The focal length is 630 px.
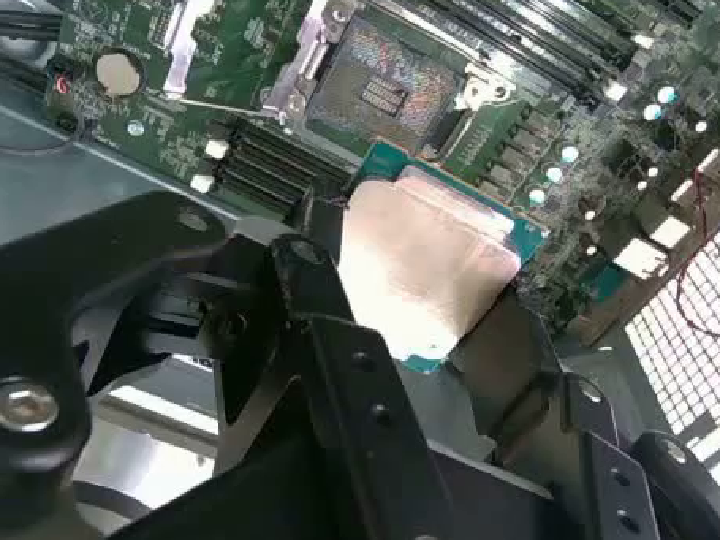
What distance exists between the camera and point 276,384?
0.303 ft

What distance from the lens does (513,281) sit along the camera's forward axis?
14.7cm

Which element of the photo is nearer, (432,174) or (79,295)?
(79,295)

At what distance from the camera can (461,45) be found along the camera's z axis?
28.5cm

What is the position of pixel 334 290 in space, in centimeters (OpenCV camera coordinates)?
(-0.4, 0.3, 10.4)

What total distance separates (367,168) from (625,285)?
247mm

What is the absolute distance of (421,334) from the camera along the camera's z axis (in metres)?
0.156

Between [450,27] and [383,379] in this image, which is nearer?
[383,379]

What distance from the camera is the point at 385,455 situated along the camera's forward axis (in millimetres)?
71

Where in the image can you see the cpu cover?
(187, 29)

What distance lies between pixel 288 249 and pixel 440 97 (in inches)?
8.19

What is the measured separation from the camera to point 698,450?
23.5cm

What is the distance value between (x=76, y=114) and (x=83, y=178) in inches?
1.33

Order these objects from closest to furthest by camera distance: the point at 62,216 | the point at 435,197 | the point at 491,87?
the point at 435,197
the point at 62,216
the point at 491,87

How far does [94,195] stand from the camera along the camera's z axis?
11.50 inches

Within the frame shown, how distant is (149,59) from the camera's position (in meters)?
0.298

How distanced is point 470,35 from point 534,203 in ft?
0.303

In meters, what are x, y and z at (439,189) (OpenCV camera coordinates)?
(0.017, -0.017, 0.136)
